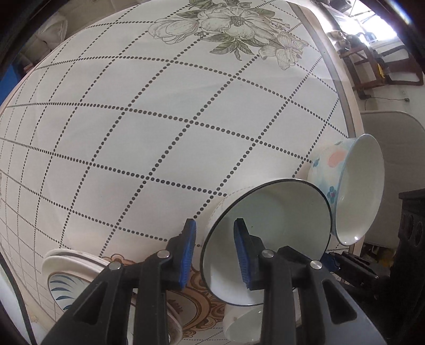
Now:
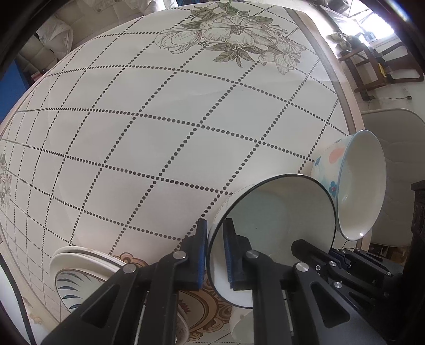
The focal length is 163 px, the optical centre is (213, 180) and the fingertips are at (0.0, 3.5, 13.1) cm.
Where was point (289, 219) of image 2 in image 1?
[285, 222]
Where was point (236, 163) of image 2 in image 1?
[230, 163]
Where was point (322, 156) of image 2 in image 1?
[321, 158]
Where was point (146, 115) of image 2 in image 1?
[136, 110]
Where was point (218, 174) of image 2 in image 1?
[212, 174]
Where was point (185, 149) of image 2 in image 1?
[177, 147]
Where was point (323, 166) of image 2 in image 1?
[322, 168]
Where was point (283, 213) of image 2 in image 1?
[278, 216]
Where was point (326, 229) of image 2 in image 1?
[322, 235]
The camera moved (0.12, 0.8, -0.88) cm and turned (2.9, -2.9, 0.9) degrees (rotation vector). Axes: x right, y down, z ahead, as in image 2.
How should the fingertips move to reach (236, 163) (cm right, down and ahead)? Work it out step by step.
Same point in image 1: (230, 163)
Lens distortion: small
Without the rotation = (230, 163) rotated by (-2.9, 2.9, -0.9) degrees = (238, 171)
Disparity in y = 171 - 163 = 8 px, too small to triangulate
Depth by eye: about 15.7 cm
Right of the camera = (x - centre x) * depth / focal length = (236 - 213) * 15.7 / 163 = 2.2 cm
Down from the camera = (y - centre y) * depth / focal length = (163 - 180) * 15.7 / 163 = -1.6 cm
Offset = (right, down, depth) - fingertips = (2.2, -1.6, 15.7) - (0.0, 3.5, 13.1) = (2.2, -5.1, 2.6) cm
Between the fingers? no
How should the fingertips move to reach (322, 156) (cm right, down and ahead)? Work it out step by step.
Same point in image 1: (321, 158)
Lens distortion: too large to triangulate
Depth by eye: about 14.3 cm
Right of the camera: about 11.5 cm
Down from the camera: about -2.6 cm
Offset = (right, down, depth) - fingertips = (11.5, -2.6, 14.3) - (0.0, 3.5, 13.1) = (11.5, -6.1, 1.2) cm
Between the fingers? no
